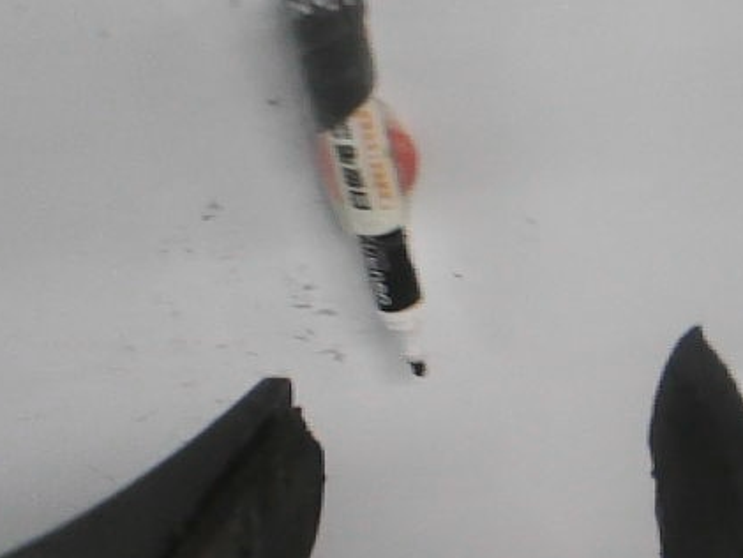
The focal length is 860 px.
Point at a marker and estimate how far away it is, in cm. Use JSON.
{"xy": [367, 156], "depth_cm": 24.1}
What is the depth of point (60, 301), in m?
0.282
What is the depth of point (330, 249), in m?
0.282
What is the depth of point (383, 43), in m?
0.253
